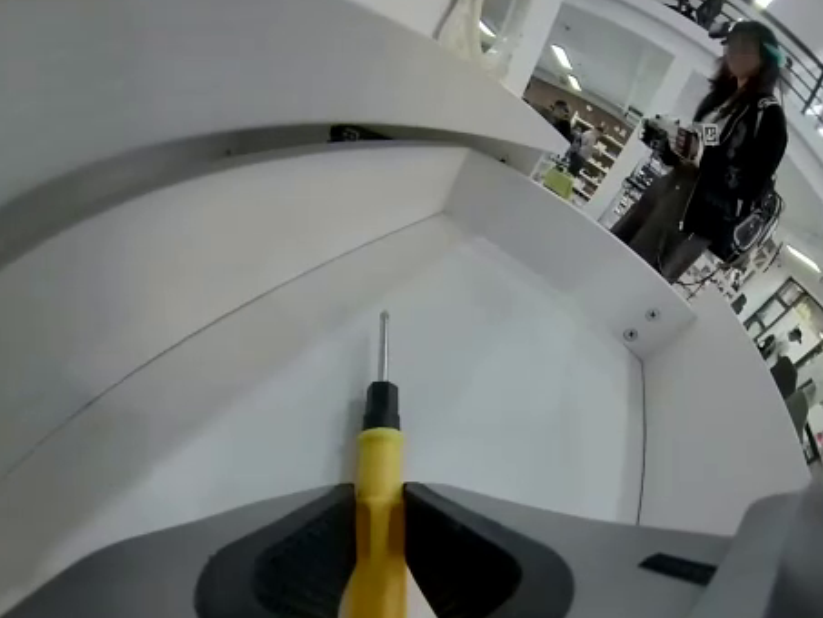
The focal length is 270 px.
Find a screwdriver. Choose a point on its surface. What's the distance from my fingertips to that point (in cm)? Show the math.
Where the fingertips would meet: at (402, 475), depth ≈ 11.0 cm
Screwdriver: at (378, 575), depth ≈ 9.2 cm
Forward = object depth - fingertip depth = 9.2 - 11.0 = -1.8 cm
Right of the fingertips ≈ -1.0 cm
Down from the fingertips ≈ 3.8 cm
Distance = sqrt(forward^2 + right^2 + down^2) = sqrt((-1.8)^2 + (-1.0)^2 + 3.8^2) = 4.3 cm
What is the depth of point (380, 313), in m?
0.165
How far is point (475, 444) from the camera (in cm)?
13.3
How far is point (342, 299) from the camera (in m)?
0.166
